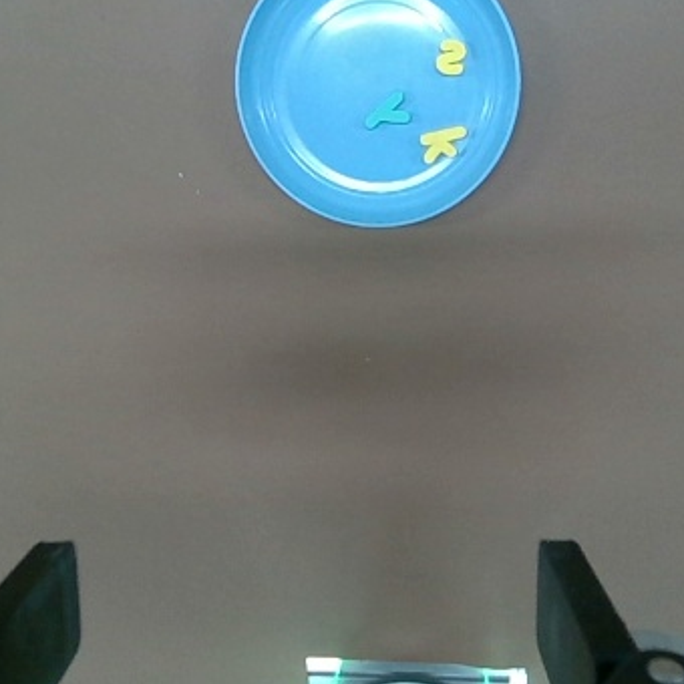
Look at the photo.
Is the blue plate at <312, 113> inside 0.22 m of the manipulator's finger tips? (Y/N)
N
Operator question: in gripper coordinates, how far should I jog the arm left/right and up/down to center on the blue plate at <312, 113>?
left: 0.025 m; up: 0.134 m
